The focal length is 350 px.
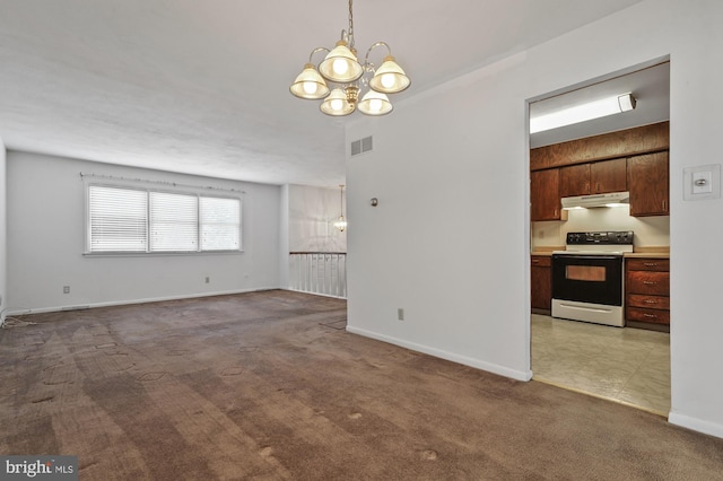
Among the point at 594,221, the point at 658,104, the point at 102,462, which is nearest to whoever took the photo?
the point at 102,462

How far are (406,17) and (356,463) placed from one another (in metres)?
2.67

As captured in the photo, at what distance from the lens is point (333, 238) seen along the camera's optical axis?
9797mm

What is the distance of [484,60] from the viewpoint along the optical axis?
115 inches

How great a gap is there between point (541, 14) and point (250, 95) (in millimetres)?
2639

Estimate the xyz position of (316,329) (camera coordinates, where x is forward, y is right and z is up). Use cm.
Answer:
(462, -58, -116)

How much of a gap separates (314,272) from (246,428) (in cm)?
615

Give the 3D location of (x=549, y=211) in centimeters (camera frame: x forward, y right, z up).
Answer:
(550, 292, 45)

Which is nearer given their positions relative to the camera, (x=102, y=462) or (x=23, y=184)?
(x=102, y=462)

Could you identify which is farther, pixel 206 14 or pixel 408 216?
pixel 408 216

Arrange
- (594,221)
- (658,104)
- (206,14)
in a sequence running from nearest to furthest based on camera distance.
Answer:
1. (206,14)
2. (658,104)
3. (594,221)

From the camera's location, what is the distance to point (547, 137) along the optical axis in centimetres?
496

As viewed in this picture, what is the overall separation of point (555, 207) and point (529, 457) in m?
4.51

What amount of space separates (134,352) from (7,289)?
368 centimetres

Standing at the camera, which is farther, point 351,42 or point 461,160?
point 461,160

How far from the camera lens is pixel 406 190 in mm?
3738

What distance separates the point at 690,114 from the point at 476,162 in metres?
1.40

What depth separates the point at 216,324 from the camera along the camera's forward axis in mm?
4918

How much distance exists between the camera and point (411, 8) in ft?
7.38

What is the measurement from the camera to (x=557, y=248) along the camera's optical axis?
5.65 metres

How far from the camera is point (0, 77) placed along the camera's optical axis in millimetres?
3135

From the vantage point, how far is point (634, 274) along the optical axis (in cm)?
454

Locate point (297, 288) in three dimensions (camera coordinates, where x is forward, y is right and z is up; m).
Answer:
(8.52, -1.54, -1.16)
